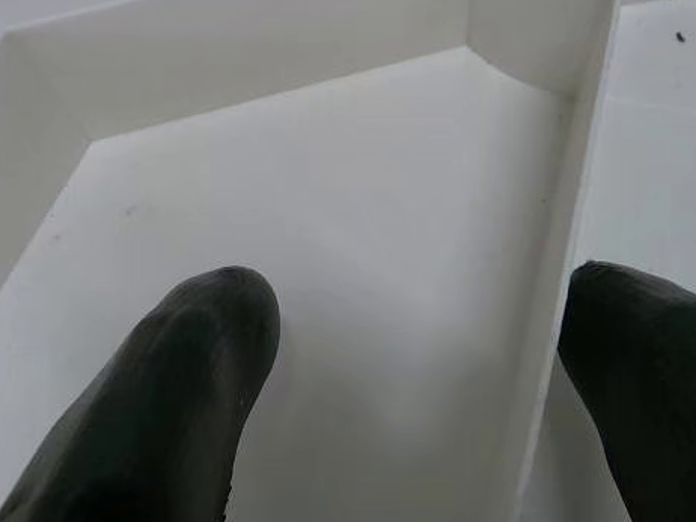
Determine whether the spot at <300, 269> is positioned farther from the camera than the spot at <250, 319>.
Yep
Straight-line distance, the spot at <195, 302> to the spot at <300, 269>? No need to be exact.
~5 centimeters
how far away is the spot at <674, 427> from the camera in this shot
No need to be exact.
~7 centimeters
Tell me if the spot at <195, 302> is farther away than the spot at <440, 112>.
Nope
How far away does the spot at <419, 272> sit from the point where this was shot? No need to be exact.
~12 centimeters
